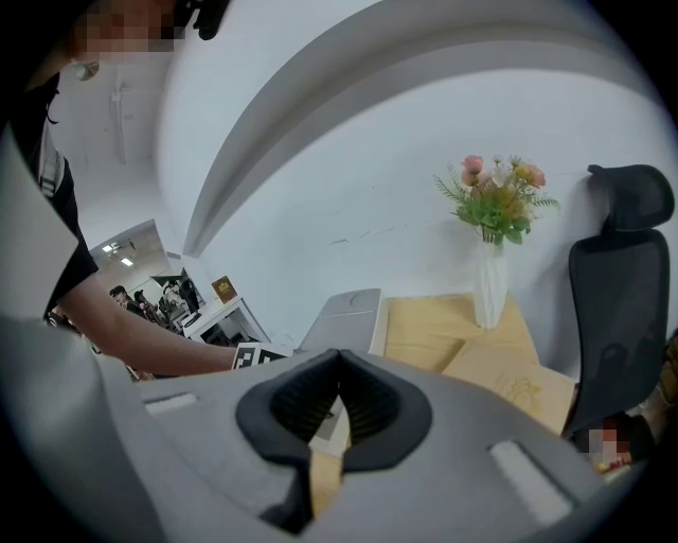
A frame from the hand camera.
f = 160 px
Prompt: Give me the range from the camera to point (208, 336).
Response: 224.0 centimetres

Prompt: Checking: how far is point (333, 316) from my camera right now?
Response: 47.3 centimetres

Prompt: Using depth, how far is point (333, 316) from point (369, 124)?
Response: 57.2 centimetres

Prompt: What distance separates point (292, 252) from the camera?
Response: 74.0 centimetres

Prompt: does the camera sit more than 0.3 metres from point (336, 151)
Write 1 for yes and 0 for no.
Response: 1

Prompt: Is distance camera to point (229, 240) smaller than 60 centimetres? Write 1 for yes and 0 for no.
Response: 0

